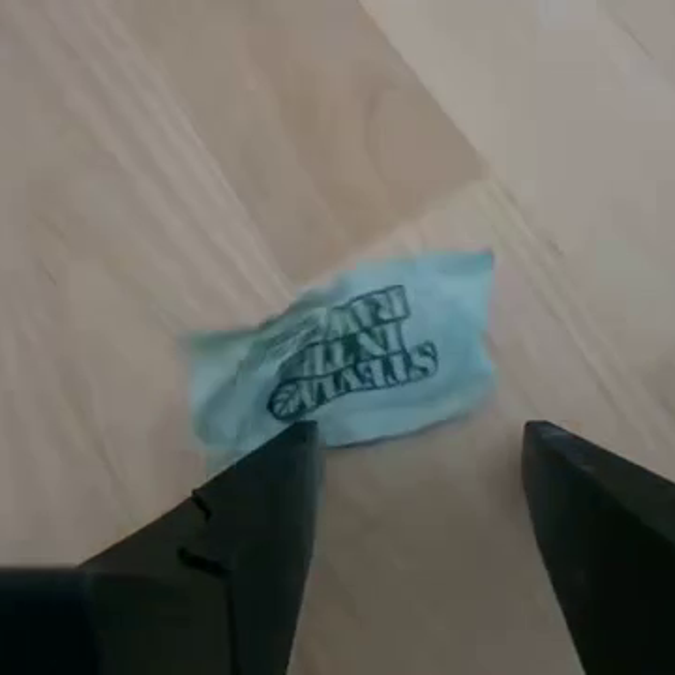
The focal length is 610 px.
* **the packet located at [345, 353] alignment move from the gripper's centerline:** 0.013 metres left / 0.013 metres up
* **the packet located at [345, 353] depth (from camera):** 0.116 metres
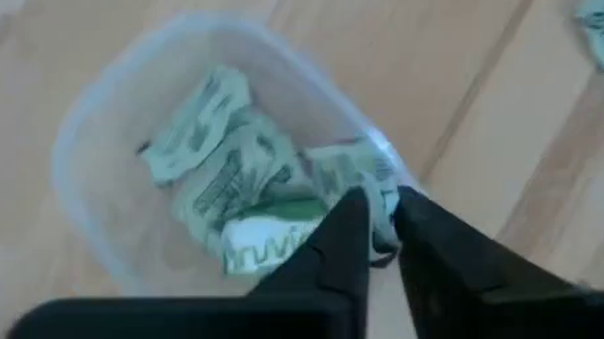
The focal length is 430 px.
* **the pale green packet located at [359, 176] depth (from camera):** 0.144 metres
